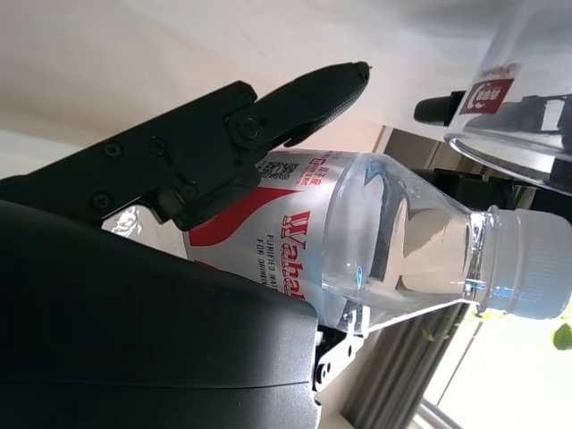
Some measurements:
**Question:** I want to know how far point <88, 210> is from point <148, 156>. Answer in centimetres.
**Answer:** approximately 1.6 cm

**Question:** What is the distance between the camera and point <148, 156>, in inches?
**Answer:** approximately 2.9 in

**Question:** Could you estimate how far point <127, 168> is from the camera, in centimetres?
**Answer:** approximately 7.2 cm

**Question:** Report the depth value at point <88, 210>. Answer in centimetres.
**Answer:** approximately 6.8 cm

